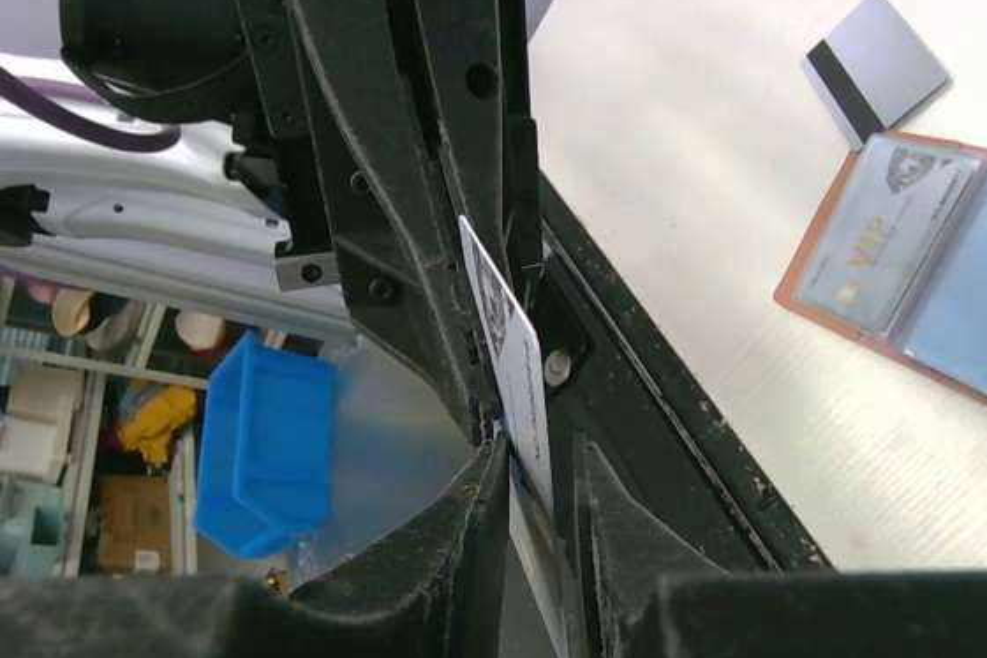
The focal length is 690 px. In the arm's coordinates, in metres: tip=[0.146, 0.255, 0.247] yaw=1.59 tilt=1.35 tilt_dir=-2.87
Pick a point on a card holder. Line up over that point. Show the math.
Card holder: at (980, 320)
Going straight down, the gripper lands at: (540, 451)
Error right in the image ~ 0.026 m
Error up in the image ~ 0.086 m
Image right, in the arm's axes = (cos(yaw), sin(yaw)) = (cos(1.59), sin(1.59)) = (-0.019, 1.000)
Image up, in the arm's axes = (-sin(yaw), cos(yaw)) = (-1.000, -0.019)
Move = error right * image right + error up * image up = 0.026 * (-0.019, 1.000) + 0.086 * (-1.000, -0.019) = (-0.086, 0.024) m
Target = tip + move = (0.146, 0.255) + (-0.086, 0.024) = (0.060, 0.279) m
Length of the move = sqrt((-0.086)**2 + 0.024**2) = 0.089 m
Lined up to begin with (within 0.02 m)? 0.089 >= 0.02, so no
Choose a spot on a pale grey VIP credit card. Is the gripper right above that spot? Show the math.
Pale grey VIP credit card: at (906, 187)
Going straight down, the gripper lands at: (540, 451)
Error right in the image ~ 0.008 m
Error up in the image ~ 0.162 m
Image right, in the arm's axes = (cos(yaw), sin(yaw)) = (cos(1.59), sin(1.59)) = (-0.019, 1.000)
Image up, in the arm's axes = (-sin(yaw), cos(yaw)) = (-1.000, -0.019)
Move = error right * image right + error up * image up = 0.008 * (-0.019, 1.000) + 0.162 * (-1.000, -0.019) = (-0.162, 0.005) m
Target = tip + move = (0.146, 0.255) + (-0.162, 0.005) = (-0.016, 0.260) m
Length of the move = sqrt((-0.162)**2 + 0.005**2) = 0.162 m
Lined up (within 0.02 m)? 0.162 >= 0.02, so no
